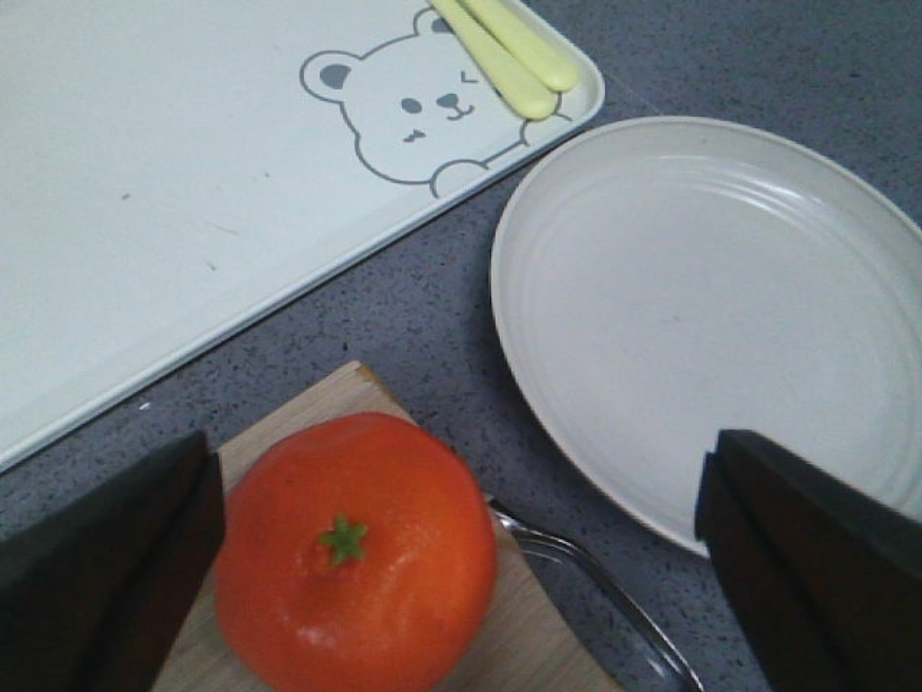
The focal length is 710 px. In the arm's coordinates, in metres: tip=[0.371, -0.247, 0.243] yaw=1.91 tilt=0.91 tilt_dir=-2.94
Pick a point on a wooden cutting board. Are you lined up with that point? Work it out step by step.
Wooden cutting board: pixel (523, 649)
Going straight down, the gripper lands at: (412, 580)
Error right in the image: about 0.041 m
Error up in the image: about -0.007 m
Image right, in the arm's axes = (cos(yaw), sin(yaw)) = (cos(1.91), sin(1.91)) = (-0.333, 0.943)
Image up, in the arm's axes = (-sin(yaw), cos(yaw)) = (-0.943, -0.333)
Move = error right * image right + error up * image up = 0.041 * (-0.333, 0.943) + (-0.007) * (-0.943, -0.333) = (-0.007, 0.041) m
Goal = tip + move = (0.371, -0.247) + (-0.007, 0.041) = (0.364, -0.206) m
Distance to move = sqrt((-0.007)^2 + 0.041^2) = 0.042 m
Lined up (within 0.02 m)? 0.042 >= 0.02, so no
